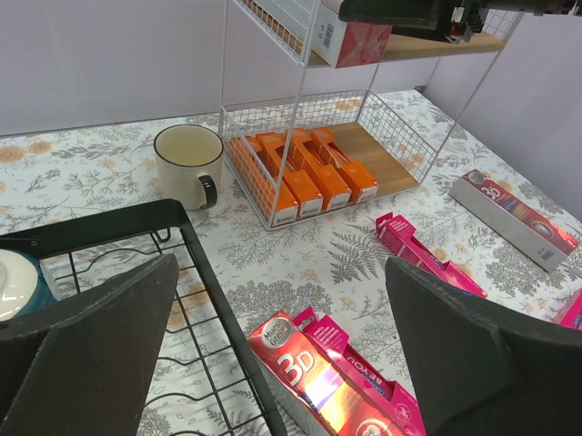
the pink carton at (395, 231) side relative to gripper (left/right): Right.
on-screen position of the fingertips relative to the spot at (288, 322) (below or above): Above.
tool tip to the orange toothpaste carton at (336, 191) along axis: 11.0 in.
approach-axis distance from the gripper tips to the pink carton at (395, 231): 9.1 in.
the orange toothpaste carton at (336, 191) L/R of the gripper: Right.
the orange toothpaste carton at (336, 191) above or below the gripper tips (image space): Above.
